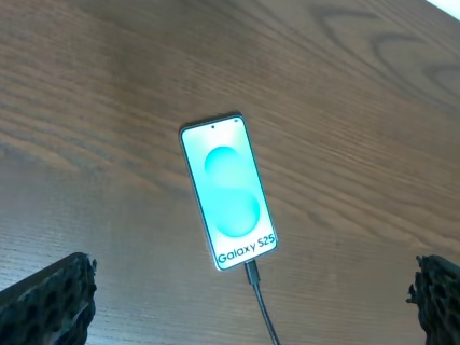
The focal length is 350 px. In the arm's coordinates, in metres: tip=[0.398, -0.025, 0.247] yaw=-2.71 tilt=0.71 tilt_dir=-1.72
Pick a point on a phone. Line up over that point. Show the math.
Phone: pixel (215, 145)
Where the gripper would land: (134, 217)
Error right in the image ≈ 0.074 m
Error up in the image ≈ 0.070 m
Image right, in the arm's axes = (cos(yaw), sin(yaw)) = (cos(-2.71), sin(-2.71)) = (-0.908, -0.418)
Image up, in the arm's axes = (-sin(yaw), cos(yaw)) = (0.418, -0.908)
Move = error right * image right + error up * image up = 0.074 * (-0.908, -0.418) + 0.070 * (0.418, -0.908) = (-0.038, -0.094) m
New position = tip + move = (0.398, -0.025) + (-0.038, -0.094) = (0.360, -0.119) m
Length of the move = sqrt((-0.038)^2 + (-0.094)^2) = 0.101 m
Lined up already (within 0.02 m)? 0.101 >= 0.02, so no
